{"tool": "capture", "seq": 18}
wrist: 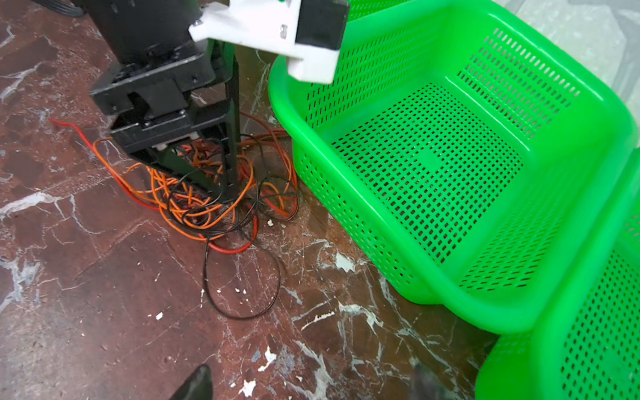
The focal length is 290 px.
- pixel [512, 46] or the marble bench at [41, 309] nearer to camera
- The marble bench at [41, 309]
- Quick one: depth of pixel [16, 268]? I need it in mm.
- About 200 millimeters
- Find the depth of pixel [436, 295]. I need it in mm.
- About 175 millimeters
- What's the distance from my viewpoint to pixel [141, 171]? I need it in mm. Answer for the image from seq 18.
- About 263 millimeters
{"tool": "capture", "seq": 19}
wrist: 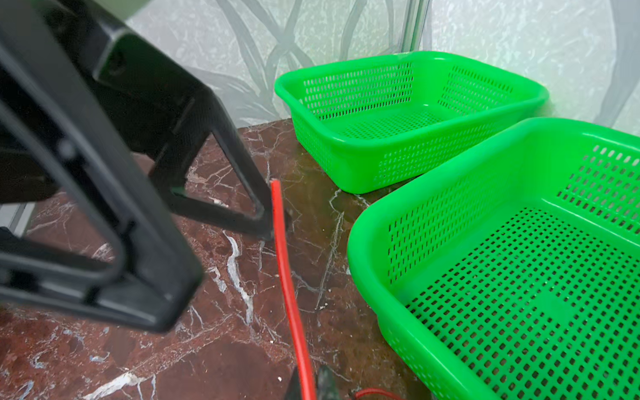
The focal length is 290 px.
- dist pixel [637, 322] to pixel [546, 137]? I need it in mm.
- About 201 millimeters
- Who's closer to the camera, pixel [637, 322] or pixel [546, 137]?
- Pixel [637, 322]
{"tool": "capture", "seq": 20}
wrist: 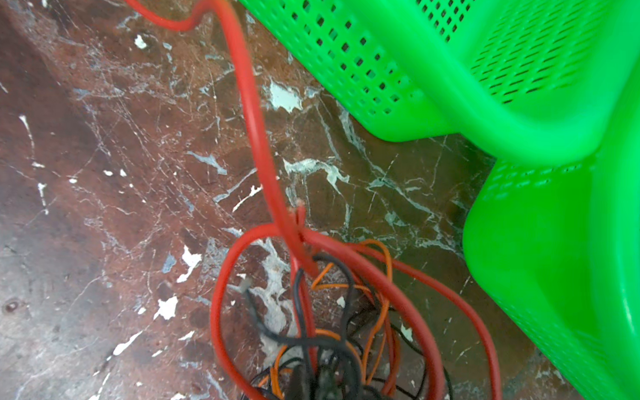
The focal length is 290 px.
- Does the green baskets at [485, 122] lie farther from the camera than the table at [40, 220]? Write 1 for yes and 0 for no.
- 0
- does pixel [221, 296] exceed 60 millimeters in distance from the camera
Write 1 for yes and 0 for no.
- 1
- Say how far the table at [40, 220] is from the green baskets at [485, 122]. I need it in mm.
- About 182 millimeters
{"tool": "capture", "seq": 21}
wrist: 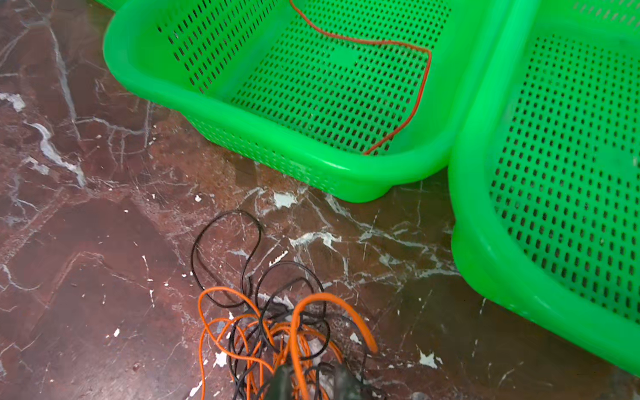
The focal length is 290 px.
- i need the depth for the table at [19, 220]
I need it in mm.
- About 251 millimeters
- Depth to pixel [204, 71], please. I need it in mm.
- About 286 millimeters
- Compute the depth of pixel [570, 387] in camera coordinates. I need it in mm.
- About 187 millimeters
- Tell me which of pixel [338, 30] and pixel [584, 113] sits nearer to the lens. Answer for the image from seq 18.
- Pixel [338, 30]
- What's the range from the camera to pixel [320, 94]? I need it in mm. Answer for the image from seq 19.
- About 533 millimeters
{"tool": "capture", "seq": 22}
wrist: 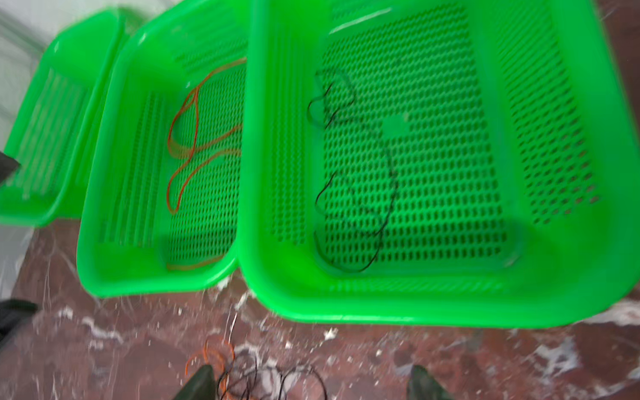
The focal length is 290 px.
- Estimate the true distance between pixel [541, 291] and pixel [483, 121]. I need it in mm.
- About 177 millimeters
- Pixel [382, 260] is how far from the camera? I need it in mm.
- About 292 millimeters
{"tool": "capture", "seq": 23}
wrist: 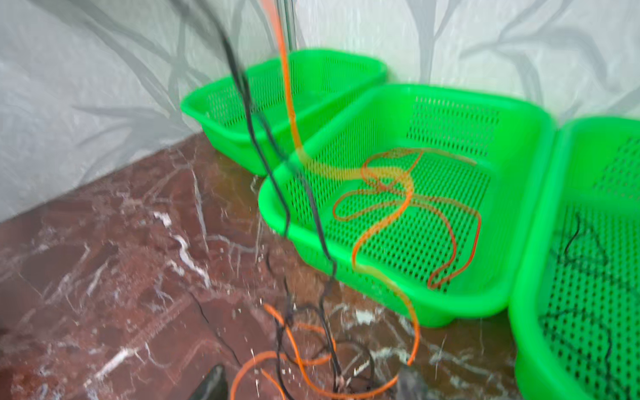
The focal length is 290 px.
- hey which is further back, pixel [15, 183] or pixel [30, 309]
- Pixel [15, 183]
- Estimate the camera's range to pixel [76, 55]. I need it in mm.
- About 519 millimeters
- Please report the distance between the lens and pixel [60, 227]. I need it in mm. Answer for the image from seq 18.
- About 221 millimeters
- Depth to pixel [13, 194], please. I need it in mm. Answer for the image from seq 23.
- About 527 millimeters
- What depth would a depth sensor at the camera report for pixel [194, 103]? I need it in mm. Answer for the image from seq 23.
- About 560 millimeters
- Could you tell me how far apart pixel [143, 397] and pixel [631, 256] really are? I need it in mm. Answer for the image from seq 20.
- About 200 millimeters
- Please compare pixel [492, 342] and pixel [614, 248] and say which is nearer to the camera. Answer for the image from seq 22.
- Pixel [614, 248]
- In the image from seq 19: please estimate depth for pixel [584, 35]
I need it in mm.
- About 420 millimeters
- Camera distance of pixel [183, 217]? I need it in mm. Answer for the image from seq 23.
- About 454 millimeters
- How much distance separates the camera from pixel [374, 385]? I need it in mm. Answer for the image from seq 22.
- About 268 millimeters
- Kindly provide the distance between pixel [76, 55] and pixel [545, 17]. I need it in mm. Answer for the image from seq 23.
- About 761 millimeters
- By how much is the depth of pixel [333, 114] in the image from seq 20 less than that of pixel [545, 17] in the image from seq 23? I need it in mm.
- 240 millimeters
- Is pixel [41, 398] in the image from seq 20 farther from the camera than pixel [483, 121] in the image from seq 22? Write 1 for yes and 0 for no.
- 0
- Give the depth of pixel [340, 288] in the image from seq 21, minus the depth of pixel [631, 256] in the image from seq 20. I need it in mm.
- 120 millimeters
